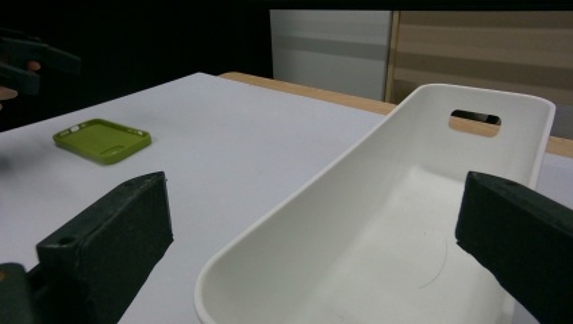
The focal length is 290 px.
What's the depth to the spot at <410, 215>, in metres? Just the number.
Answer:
0.261
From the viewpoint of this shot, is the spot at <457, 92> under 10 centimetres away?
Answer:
Nope
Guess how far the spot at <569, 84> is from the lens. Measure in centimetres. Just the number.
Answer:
108.1
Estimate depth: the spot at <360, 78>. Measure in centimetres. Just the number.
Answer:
159.0
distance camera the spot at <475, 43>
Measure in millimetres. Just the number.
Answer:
1214
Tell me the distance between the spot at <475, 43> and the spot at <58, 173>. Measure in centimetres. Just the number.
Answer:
145.9
